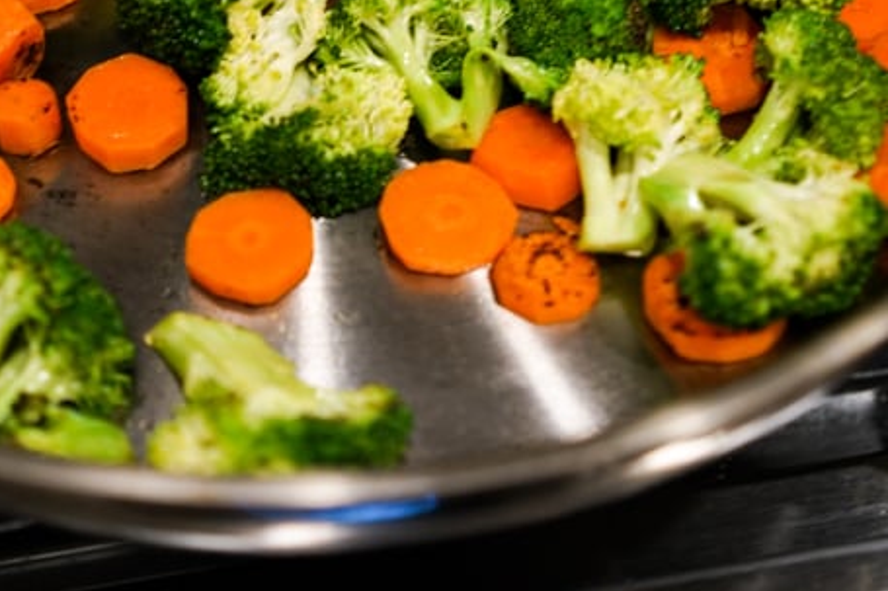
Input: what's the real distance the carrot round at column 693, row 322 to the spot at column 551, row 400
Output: 3.0 centimetres
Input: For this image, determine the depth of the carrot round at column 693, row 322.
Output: 50.3 centimetres
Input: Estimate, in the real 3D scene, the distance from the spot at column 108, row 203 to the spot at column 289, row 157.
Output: 4.0 centimetres
